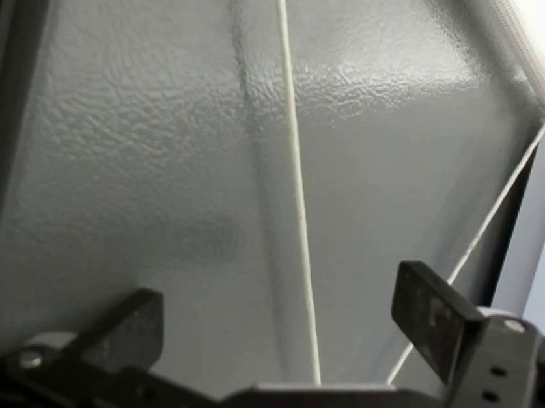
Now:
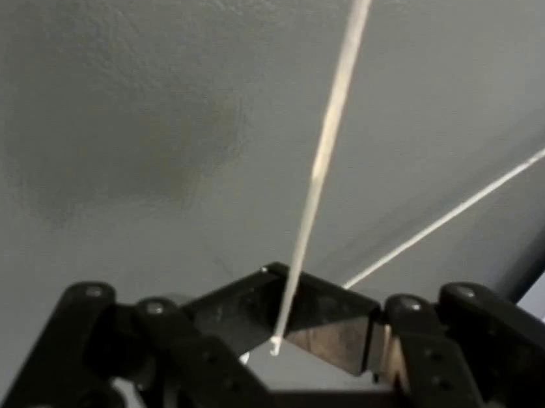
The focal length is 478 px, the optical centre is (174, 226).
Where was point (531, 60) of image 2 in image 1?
[450, 179]
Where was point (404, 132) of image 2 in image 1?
[390, 259]
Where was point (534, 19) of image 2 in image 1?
[446, 152]
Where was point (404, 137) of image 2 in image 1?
[390, 263]
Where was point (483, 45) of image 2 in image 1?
[423, 179]
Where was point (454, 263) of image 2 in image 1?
hidden
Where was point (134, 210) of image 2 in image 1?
out of view
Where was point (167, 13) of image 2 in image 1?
[223, 230]
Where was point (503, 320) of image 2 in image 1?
on the gripper
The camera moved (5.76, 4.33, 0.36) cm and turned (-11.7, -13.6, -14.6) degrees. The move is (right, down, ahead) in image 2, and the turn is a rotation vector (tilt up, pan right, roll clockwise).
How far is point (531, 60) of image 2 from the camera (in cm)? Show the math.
Match in image 1: (450, 179)
Lens distortion: small
Corrected for the turn = (450, 179) rotated by (11.7, 13.6, 14.6) degrees = (658, 164)
Disparity in x = 658 - 531 = 127 px
Pixels from centre = 658 - 174 = 484 px
Depth = (focal length · move right - pixels from centre · move ahead) / disparity = (478 · 5.76 - 484 · 0.36) / 127 = (2753.28 - 174.24) / 127 = 2579.04 / 127 = 20.3 cm
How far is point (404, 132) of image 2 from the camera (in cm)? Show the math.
Match in image 1: (390, 259)
Lens distortion: small
Corrected for the turn = (390, 259) rotated by (11.7, 13.6, 14.6) degrees = (538, 237)
Disparity in x = 538 - 404 = 134 px
Pixels from centre = 538 - 174 = 364 px
Depth = (focal length · move right - pixels from centre · move ahead) / disparity = (478 · 5.76 - 364 · 0.36) / 134 = (2753.28 - 131.04) / 134 = 2622.24 / 134 = 19.6 cm
